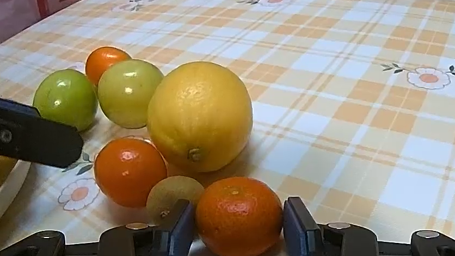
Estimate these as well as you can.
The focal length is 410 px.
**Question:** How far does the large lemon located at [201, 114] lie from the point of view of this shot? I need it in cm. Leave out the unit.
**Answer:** 19.0

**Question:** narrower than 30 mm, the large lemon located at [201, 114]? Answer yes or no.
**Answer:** No

